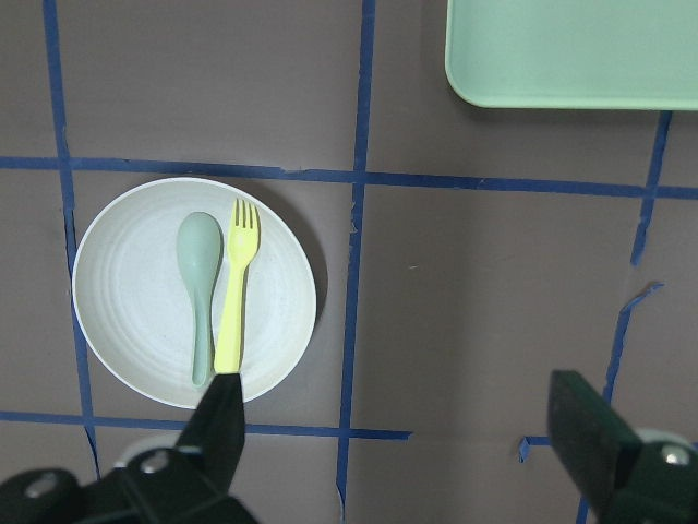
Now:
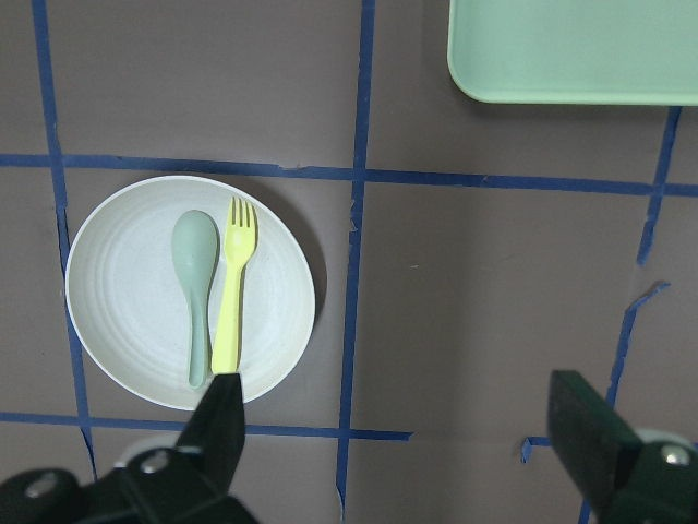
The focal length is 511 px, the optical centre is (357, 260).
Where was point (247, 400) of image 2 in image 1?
[247, 399]
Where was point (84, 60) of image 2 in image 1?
[93, 66]
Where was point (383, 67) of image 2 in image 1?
[382, 73]
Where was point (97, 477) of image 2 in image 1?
[100, 477]
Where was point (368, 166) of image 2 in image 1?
[368, 169]
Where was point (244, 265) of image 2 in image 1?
[247, 266]
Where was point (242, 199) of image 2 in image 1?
[246, 200]
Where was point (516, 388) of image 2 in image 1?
[514, 387]
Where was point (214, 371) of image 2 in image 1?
[216, 371]
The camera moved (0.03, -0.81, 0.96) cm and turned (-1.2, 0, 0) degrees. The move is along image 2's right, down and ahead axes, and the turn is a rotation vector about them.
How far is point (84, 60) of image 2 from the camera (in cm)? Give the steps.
In image 1: (93, 66)
Lens distortion: small
Corrected for the turn = (93, 66) rotated by (1.2, 0, 0) degrees = (91, 54)
Disparity in x = 91 - 84 = 7 px, too small to triangulate
Depth by eye ≈ 38.2 cm
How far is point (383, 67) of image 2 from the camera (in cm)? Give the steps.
In image 1: (382, 73)
Lens distortion: small
Corrected for the turn = (382, 73) rotated by (1.2, 0, 0) degrees = (382, 61)
Disparity in y = 61 - 67 = -6 px, too small to triangulate
Depth by eye ≈ 38.3 cm
